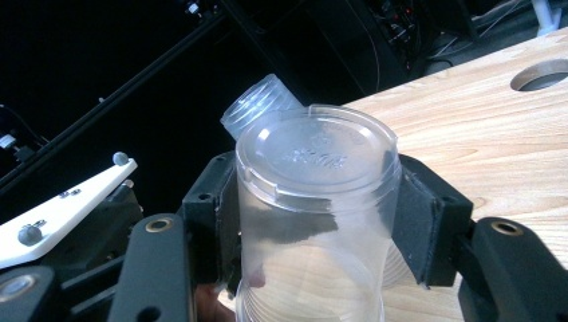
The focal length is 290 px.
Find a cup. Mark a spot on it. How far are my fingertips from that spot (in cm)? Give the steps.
Where the fingertips would meet: pixel (306, 177), depth: about 11.2 cm
Cup: pixel (318, 164), depth: about 8.1 cm
Ahead = object depth - fingertip depth = 8.1 - 11.2 = -3.1 cm
Right of the fingertips: about 0.1 cm
Down from the fingertips: about -0.6 cm
Distance = sqrt(ahead^2 + right^2 + down^2) = sqrt((-3.1)^2 + 0.1^2 + (-0.6)^2) = 3.2 cm
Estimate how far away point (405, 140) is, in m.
0.369
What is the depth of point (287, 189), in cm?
7.3
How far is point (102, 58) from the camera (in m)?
1.040
